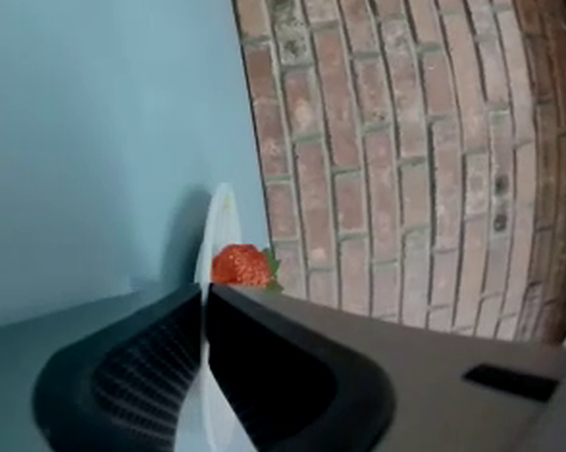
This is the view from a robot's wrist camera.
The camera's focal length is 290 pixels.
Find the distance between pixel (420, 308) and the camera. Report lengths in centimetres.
59.0 centimetres, roughly.

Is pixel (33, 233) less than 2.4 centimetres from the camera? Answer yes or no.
no

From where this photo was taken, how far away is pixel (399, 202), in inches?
Depth: 20.3 inches.

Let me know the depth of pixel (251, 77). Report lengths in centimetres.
It's 43.5 centimetres away.

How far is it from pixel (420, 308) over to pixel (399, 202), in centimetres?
Around 22.7 centimetres.

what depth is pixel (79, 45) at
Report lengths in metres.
Pixel (79, 45) sits about 0.067 metres away.

